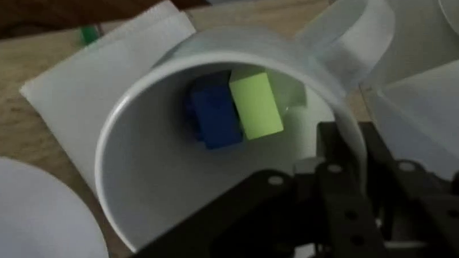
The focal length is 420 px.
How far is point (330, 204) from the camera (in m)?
0.102
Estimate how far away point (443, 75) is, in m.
0.540
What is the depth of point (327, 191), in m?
0.113
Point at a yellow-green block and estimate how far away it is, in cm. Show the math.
Location: (251, 90)
Edges: (235, 106), (273, 94)
Apparent span = √((273 − 235)² + (106 − 94)²) = 40 px
Actual span ≈ 2.0 cm
Depth = focal length × actual span / apparent span = 420 × 2.0 / 40 = 21.0 cm
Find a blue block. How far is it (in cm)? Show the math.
Location: (208, 105)
Edges: (204, 76), (218, 147)
Apparent span = √((218 − 204)² + (147 − 76)²) = 72 px
Actual span ≈ 3.7 cm
Depth = focal length × actual span / apparent span = 420 × 3.7 / 72 = 21.6 cm
